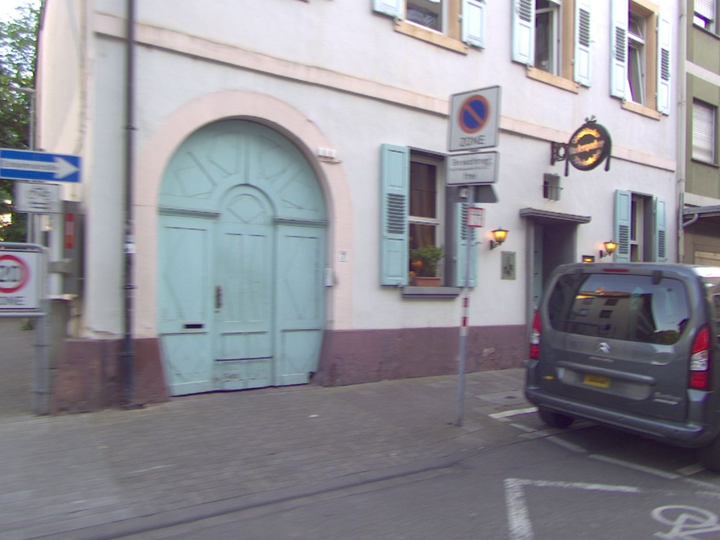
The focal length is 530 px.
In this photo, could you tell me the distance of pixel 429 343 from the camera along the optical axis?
8164 millimetres

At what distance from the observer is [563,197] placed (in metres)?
10.2

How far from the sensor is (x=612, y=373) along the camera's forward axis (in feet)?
16.4

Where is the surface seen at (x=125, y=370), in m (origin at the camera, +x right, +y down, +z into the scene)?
(-2.60, 1.06, 5.67)

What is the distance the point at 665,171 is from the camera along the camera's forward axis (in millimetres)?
12285

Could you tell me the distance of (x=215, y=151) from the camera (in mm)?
6538

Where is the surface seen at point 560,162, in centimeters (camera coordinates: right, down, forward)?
(367, -190, 1007)

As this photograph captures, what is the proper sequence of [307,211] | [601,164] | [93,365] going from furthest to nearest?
[601,164]
[307,211]
[93,365]

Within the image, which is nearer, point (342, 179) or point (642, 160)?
point (342, 179)

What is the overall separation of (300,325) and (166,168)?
2596 mm

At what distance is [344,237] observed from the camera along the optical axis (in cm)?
734

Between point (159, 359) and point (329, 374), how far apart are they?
2.23 metres

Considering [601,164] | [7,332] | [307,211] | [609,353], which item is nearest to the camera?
[609,353]

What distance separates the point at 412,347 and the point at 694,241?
29.0 ft

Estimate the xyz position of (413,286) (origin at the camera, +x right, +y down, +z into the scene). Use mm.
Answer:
(791, 236, 7952)

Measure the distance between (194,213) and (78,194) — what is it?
1287mm

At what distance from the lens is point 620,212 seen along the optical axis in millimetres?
11058

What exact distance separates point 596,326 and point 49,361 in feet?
19.6

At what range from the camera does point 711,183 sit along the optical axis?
44.4 feet

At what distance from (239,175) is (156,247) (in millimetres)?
1378

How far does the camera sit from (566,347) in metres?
5.30

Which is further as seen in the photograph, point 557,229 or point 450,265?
point 557,229

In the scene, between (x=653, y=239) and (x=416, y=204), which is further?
(x=653, y=239)
